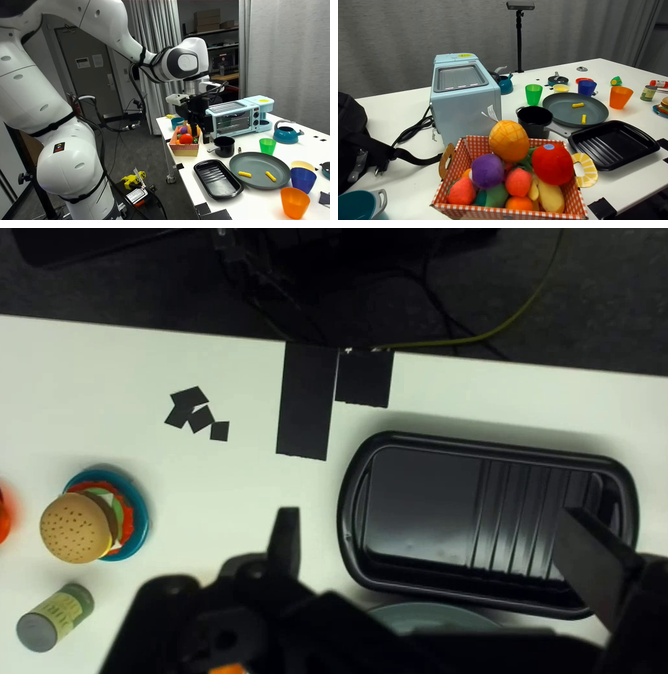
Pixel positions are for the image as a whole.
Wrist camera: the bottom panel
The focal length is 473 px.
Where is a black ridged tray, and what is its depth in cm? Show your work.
Location: (421, 506)
Opposite edges: (477, 604), (497, 443)
Apparent size = √((497 − 477)² + (604 − 443)²) = 162 px
Physical size ≈ 15.0 cm
Distance = focal length × physical size ÷ apparent size = 473 × 15.0 ÷ 162 = 43.8 cm
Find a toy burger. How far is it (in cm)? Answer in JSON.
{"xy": [77, 528], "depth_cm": 43.2}
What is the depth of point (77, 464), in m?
0.489
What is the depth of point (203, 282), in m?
1.223
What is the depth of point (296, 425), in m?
0.449
